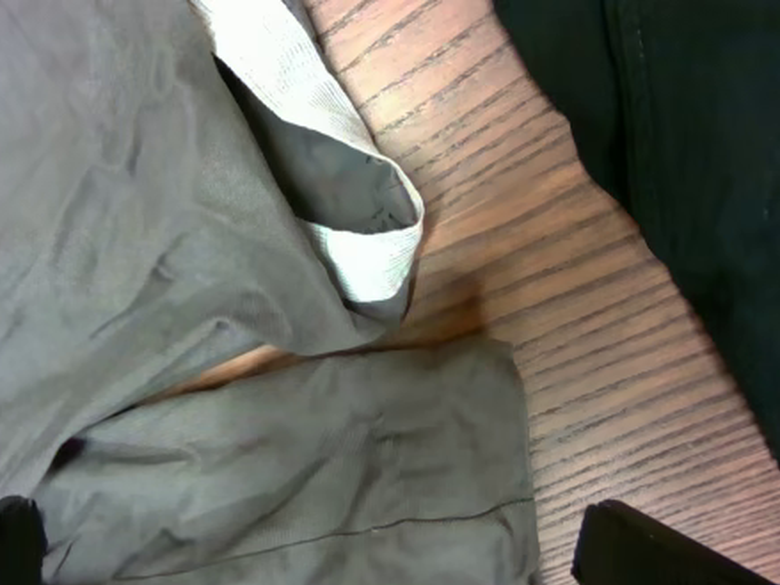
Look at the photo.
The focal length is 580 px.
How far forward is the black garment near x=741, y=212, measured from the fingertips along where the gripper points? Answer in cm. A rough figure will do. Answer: 8 cm
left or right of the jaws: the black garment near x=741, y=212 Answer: Right
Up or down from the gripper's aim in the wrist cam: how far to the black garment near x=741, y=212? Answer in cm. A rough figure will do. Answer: Up 3 cm
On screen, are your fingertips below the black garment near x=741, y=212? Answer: Yes
